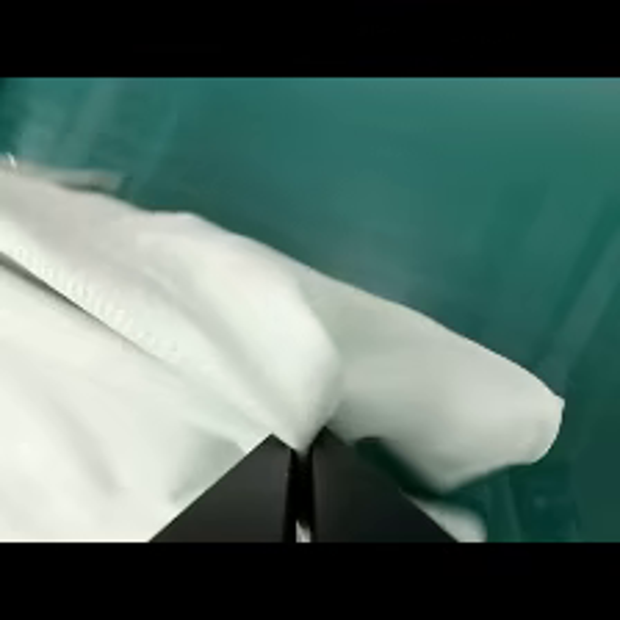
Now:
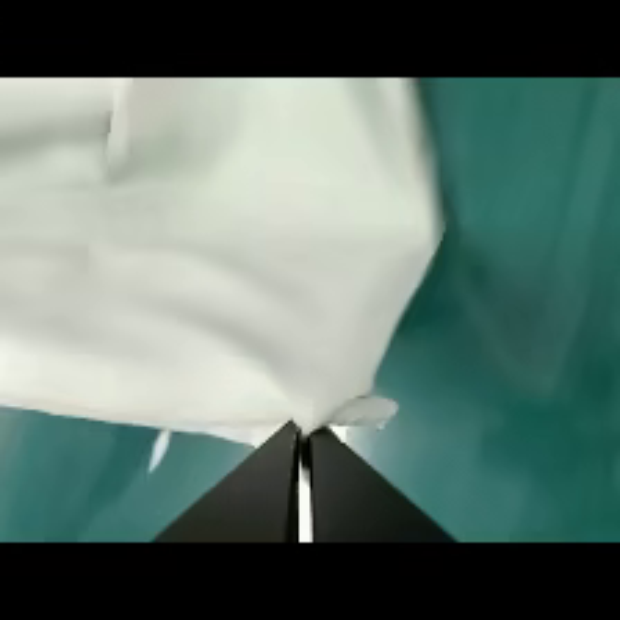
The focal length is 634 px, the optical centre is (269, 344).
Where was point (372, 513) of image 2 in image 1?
on the gripper
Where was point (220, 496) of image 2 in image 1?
on the gripper
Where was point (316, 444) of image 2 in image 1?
on the gripper
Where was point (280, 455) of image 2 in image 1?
on the gripper
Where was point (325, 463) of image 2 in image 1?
on the gripper
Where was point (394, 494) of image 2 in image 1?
on the gripper
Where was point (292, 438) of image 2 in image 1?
on the gripper
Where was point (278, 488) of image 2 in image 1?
on the gripper
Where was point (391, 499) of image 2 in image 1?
on the gripper
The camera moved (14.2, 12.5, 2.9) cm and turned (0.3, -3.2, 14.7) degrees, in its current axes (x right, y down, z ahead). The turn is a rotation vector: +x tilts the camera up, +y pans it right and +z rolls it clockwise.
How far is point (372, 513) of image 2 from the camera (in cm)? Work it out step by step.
Same point in image 1: it moves with the camera, so can't triangulate
Estimated depth ≈ 11.2 cm
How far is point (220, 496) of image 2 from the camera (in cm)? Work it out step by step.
Same point in image 1: it moves with the camera, so can't triangulate
Estimated depth ≈ 12.0 cm
